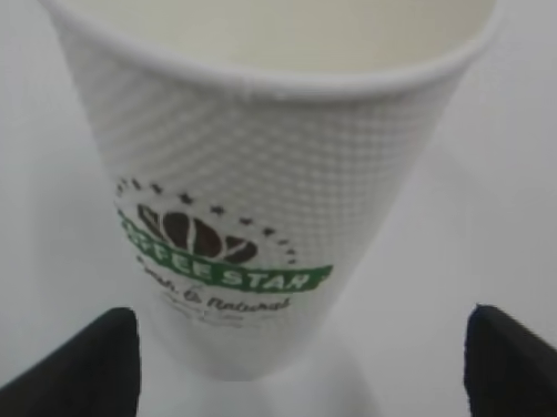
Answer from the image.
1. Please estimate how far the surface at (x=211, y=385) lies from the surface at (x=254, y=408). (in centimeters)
1.7cm
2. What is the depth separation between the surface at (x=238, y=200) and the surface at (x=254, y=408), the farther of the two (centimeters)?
6.3cm
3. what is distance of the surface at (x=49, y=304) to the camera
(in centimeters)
21.0cm
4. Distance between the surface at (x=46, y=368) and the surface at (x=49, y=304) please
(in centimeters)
13.4cm
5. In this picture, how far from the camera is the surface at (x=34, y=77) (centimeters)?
29.8cm
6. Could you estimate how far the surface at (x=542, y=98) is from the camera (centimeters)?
35.2cm
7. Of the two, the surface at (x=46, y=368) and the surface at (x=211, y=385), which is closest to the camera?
the surface at (x=46, y=368)
